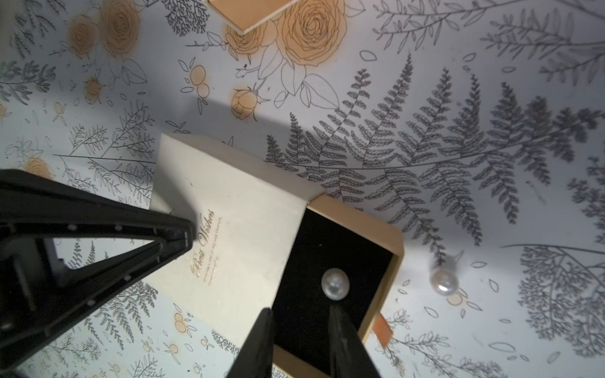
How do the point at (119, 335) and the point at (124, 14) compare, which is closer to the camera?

point at (124, 14)

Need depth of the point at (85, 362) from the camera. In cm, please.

24.7

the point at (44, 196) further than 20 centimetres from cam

No

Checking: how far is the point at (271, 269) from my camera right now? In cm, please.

11.8

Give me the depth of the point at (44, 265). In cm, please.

9.6

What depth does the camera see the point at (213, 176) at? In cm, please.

12.1

